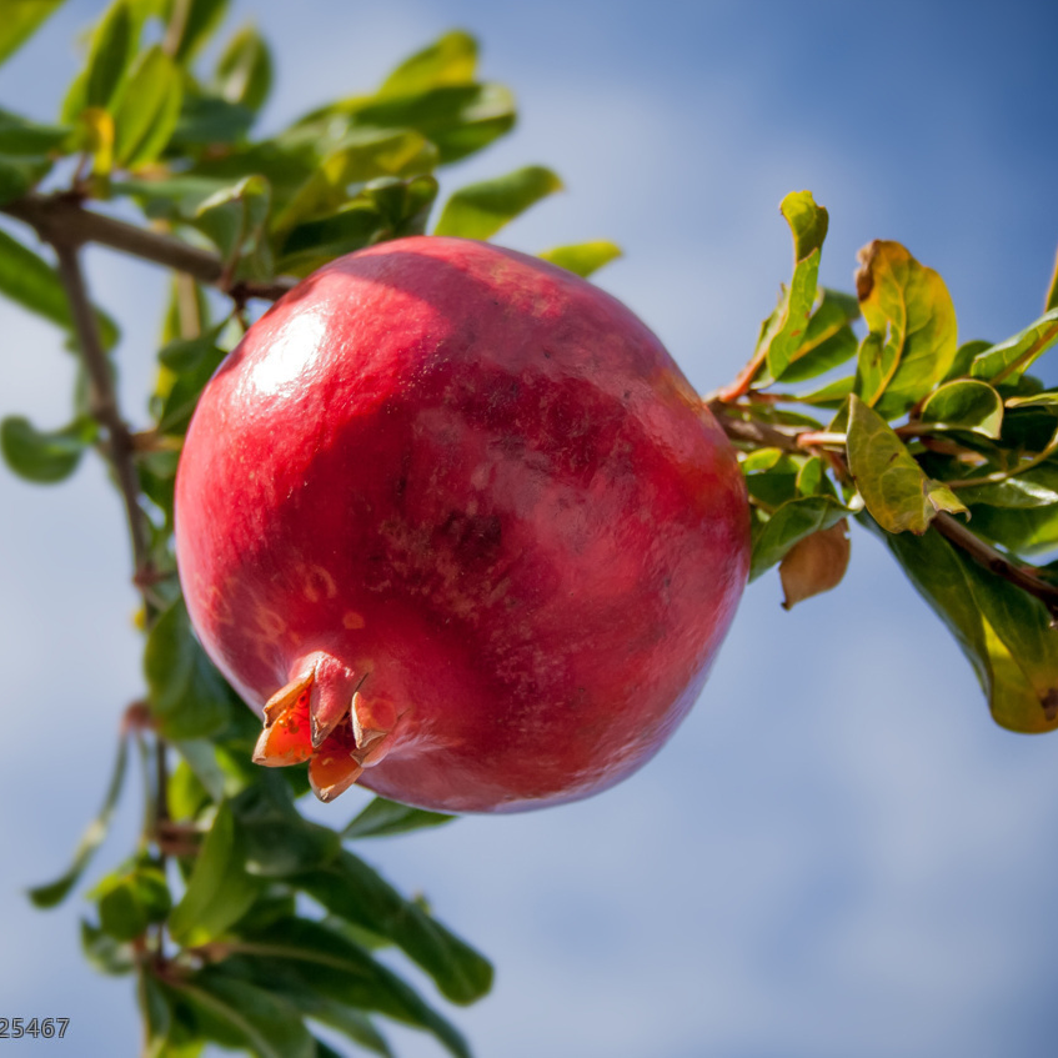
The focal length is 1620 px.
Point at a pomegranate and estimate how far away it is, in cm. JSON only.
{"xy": [460, 531], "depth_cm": 20.8}
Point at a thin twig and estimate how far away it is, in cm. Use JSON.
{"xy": [106, 404], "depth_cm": 33.5}
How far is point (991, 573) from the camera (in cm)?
23.9
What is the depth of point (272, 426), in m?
0.216
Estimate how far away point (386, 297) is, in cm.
22.0
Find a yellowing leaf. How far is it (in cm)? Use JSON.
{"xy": [902, 329], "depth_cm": 23.8}
